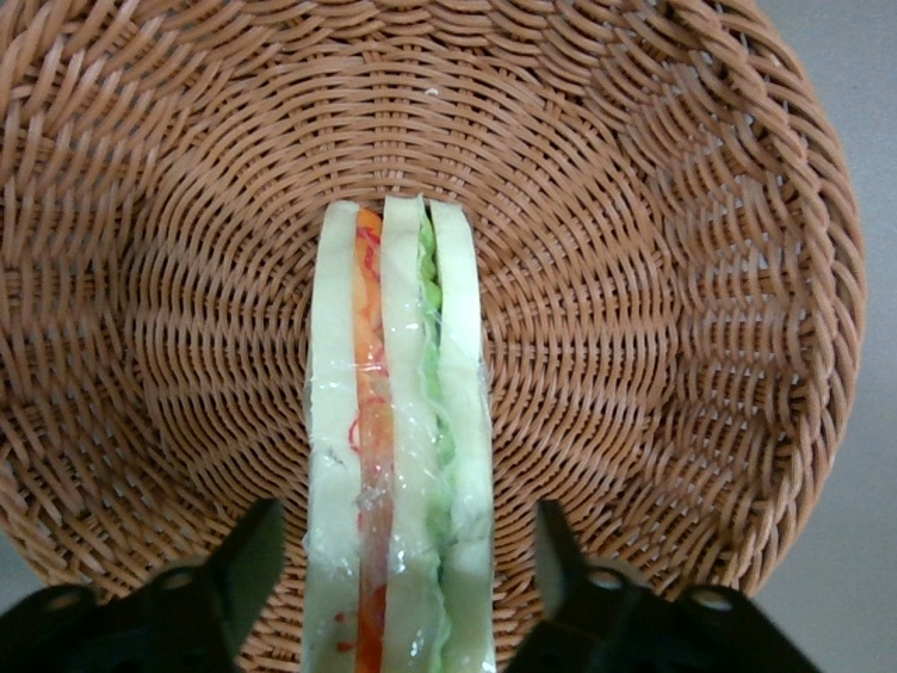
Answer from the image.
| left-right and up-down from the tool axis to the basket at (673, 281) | 9.5 centimeters to the right, 6.8 centimeters up |
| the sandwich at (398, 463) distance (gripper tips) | 3.8 centimeters |
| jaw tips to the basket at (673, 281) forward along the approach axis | 5.1 centimeters |
